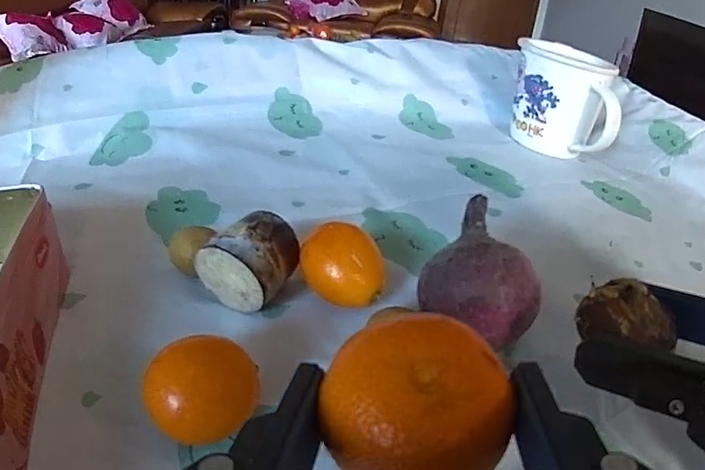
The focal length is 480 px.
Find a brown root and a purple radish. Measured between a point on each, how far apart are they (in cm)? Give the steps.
Brown root: pixel (624, 310), depth ≈ 14.9 cm
Purple radish: pixel (479, 288), depth ≈ 17.8 cm
Gap across the image ≈ 4.6 cm
Depth gap = 17.8 − 14.9 = 2.9 cm
Straight-line distance = √(gap across the image² + depth gap²) = √(4.6² + 2.9²) = 5.4 cm
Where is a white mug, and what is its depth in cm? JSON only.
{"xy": [557, 103], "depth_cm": 39.7}
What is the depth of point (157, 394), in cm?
12.7
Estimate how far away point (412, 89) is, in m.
0.442
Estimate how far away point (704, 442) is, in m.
0.108
